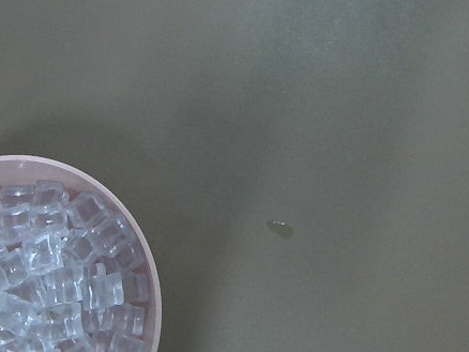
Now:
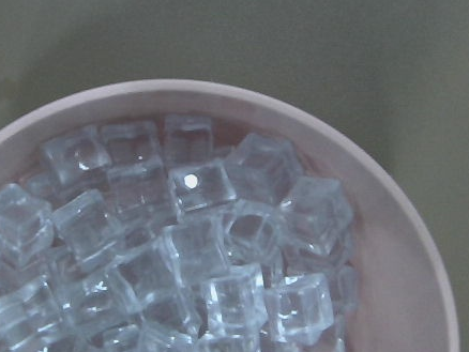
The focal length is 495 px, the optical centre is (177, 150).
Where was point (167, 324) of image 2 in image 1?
[22, 297]
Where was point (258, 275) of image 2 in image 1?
[79, 271]
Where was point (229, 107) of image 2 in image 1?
[55, 172]
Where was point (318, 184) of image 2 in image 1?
[110, 216]
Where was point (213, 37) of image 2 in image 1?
[83, 143]
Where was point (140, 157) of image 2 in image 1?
[19, 203]
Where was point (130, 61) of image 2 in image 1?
[35, 156]
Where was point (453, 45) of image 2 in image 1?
[222, 146]
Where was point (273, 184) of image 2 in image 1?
[88, 217]
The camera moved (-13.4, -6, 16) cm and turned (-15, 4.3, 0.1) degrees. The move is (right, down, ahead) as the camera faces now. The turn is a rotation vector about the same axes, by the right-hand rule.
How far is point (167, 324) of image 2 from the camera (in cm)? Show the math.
Same point in image 1: (22, 297)
Lens distortion: small
Corrected for the turn = (22, 297) rotated by (15, -4.3, -0.1) degrees = (-12, 166)
Parallax in x = -12 − 167 = -179 px
Pixels from centre = -12 − 177 = -189 px
Depth = (focal length × move right − pixels from centre × move ahead) ÷ parallax = (495 × (-13.4) − (-189) × 16) ÷ (-179) = (-6633 − (-3024)) ÷ (-179) = -3609 ÷ (-179) = 20.2 cm
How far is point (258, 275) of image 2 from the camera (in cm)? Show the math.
Same point in image 1: (79, 271)
Lens distortion: small
Corrected for the turn = (79, 271) rotated by (15, -4.3, -0.1) degrees = (43, 140)
Parallax in x = 43 − 258 = -215 px
Pixels from centre = 43 − 177 = -134 px
Depth = (focal length × move right − pixels from centre × move ahead) ÷ parallax = (495 × (-13.4) − (-134) × 16) ÷ (-215) = (-6633 − (-2144)) ÷ (-215) = -4489 ÷ (-215) = 20.9 cm
